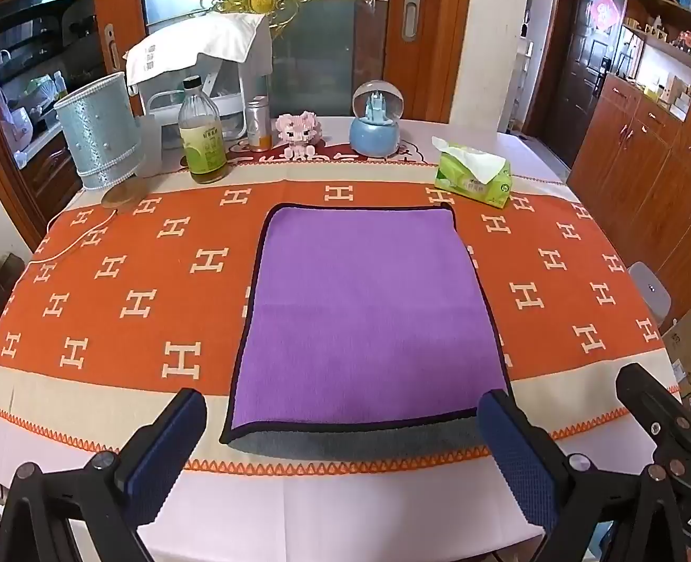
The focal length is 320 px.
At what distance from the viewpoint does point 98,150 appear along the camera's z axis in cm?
38.0

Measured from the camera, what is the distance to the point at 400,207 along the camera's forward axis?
49.2 centimetres

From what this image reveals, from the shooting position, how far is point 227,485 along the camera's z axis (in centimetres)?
23.8

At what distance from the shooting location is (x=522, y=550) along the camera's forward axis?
20.5 centimetres

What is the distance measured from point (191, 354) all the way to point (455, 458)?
0.297 m

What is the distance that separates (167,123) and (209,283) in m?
0.461

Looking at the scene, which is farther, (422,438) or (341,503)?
(422,438)

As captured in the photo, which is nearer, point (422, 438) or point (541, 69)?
point (422, 438)

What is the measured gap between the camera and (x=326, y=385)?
0.307 meters

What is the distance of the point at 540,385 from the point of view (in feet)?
1.027

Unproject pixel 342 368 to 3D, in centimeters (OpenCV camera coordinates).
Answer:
(-0.3, 8.8, 32.0)

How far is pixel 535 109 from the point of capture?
2549 mm

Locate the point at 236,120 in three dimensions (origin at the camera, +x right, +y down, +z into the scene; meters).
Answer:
(-0.239, -0.361, 0.635)

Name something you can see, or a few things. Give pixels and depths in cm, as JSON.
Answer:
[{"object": "orange cloth", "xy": [130, 286], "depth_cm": 38.0}, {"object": "pale blue lamp", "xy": [101, 135], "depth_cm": 36.8}, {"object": "table", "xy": [341, 523], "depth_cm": 22.4}, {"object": "snow globe", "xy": [376, 119], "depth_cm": 56.8}, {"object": "bottle", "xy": [202, 133], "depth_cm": 46.2}, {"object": "towel", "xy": [367, 312], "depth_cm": 36.6}]

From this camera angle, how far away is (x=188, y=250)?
427mm

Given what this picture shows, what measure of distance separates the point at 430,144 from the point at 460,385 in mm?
566

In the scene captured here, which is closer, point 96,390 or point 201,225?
point 96,390

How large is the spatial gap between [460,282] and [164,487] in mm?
393
